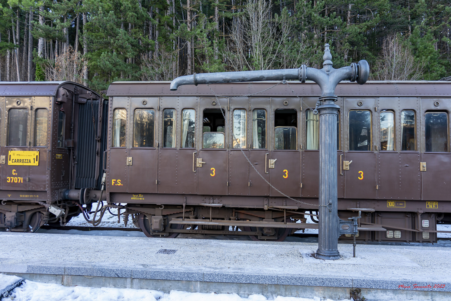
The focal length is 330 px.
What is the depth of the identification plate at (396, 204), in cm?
663.3
